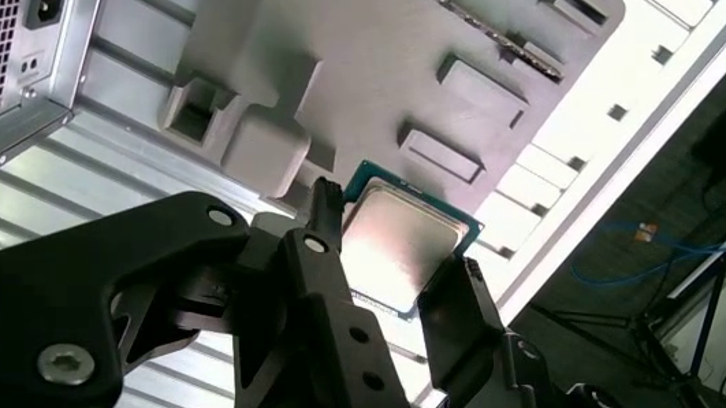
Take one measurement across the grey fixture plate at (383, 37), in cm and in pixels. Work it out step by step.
True span ≈ 22.9 cm
Edge pixels: (197, 15), (564, 96)
Apparent span = √((564 − 197)² + (96 − 15)²) = 376 px
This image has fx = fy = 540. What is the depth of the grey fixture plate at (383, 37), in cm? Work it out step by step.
Distance from the camera = focal length × true span / apparent span = 540 × 22.9 / 376 = 32.9 cm
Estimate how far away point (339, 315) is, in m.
0.090
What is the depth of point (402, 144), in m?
0.344
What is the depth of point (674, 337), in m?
1.319
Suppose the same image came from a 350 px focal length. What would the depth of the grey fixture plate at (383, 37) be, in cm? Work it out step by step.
Distance from the camera = focal length × true span / apparent span = 350 × 22.9 / 376 = 21.3 cm
